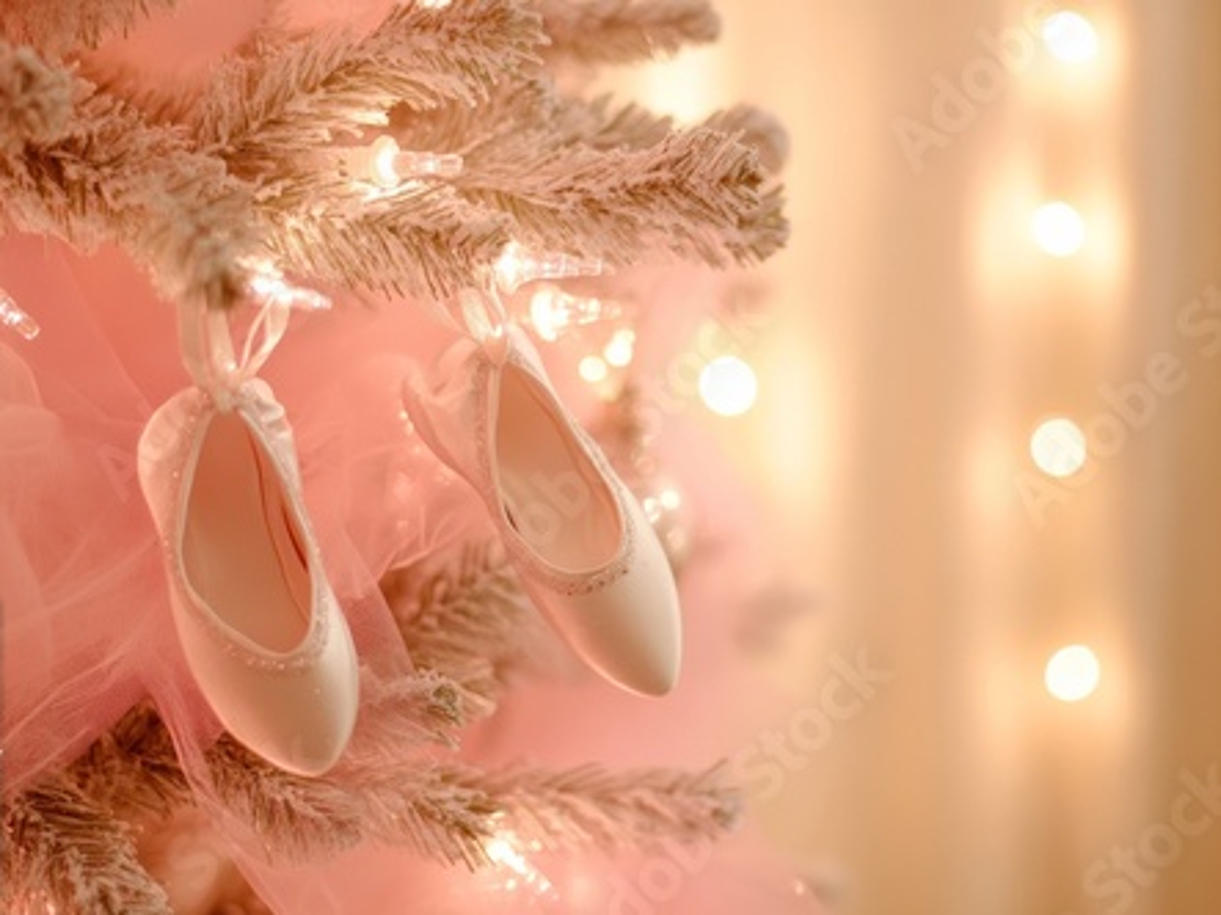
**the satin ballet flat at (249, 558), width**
About 3 centimetres

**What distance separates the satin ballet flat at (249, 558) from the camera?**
About 49 centimetres

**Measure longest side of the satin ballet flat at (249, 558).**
About 10 centimetres

